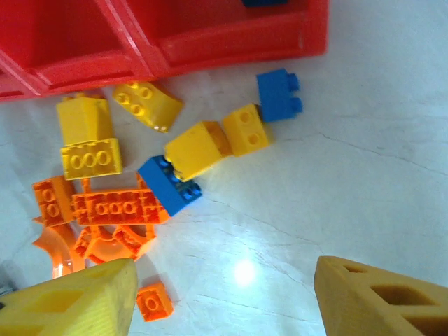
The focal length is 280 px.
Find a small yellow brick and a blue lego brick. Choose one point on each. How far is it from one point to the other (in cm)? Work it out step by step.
Small yellow brick: pixel (248, 136), depth ~ 19.0 cm
Blue lego brick: pixel (175, 194), depth ~ 21.6 cm
Difference across the image ~ 6.9 cm
Depth difference = 21.6 - 19.0 = 2.6 cm
Total distance = sqrt(difference across the image**2 + depth difference**2) = sqrt(6.9**2 + 2.6**2) = 7.4 cm
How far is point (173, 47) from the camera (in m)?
0.184
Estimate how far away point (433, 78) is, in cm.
17.5
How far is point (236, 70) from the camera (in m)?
0.217
